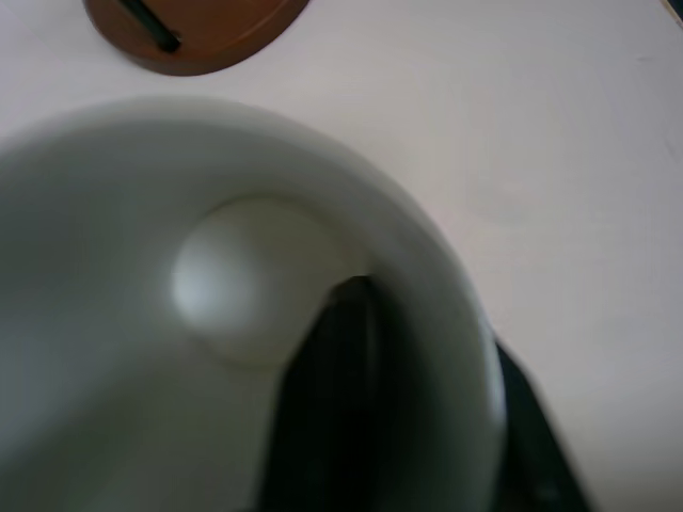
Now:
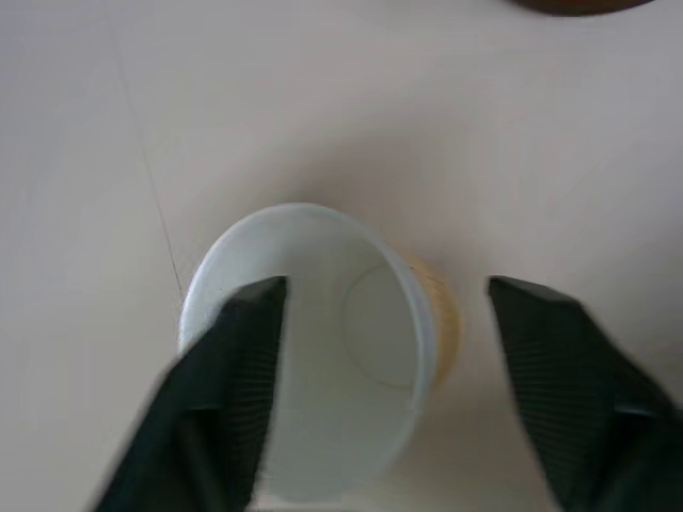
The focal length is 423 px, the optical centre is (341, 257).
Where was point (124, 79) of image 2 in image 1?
out of view
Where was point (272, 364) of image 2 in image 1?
on the gripper
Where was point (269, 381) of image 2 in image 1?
on the gripper
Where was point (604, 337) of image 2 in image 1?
on the gripper
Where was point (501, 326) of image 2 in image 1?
on the gripper
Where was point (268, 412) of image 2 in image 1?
on the gripper
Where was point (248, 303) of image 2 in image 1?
on the gripper
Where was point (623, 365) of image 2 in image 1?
on the gripper
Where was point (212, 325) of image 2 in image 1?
on the gripper
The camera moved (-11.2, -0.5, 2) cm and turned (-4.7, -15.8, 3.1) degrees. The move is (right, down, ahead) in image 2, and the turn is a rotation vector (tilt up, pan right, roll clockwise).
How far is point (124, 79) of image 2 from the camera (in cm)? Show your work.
Same point in image 1: out of view, so can't triangulate
Depth ≈ 28.4 cm
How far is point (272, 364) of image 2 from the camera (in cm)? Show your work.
Same point in image 1: it moves with the camera, so can't triangulate
Depth ≈ 8.9 cm
